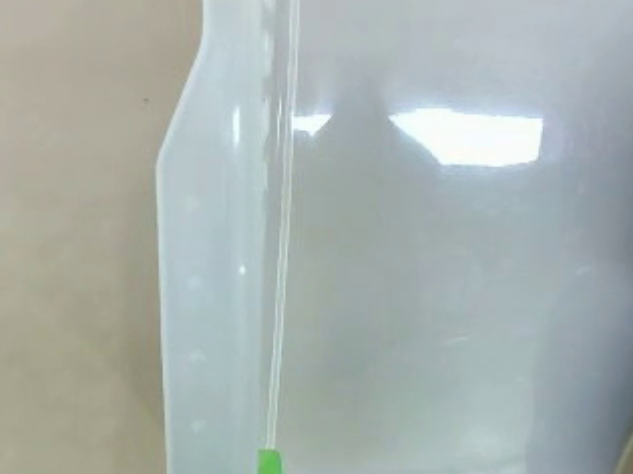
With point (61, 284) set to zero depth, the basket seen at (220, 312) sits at -0.094 metres.
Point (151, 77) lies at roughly 0.170 metres from the camera.
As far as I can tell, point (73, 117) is 0.172 metres from the camera.
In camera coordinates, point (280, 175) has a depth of 0.174 metres.
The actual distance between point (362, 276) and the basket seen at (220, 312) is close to 0.095 metres.
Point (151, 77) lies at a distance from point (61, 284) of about 0.061 metres.
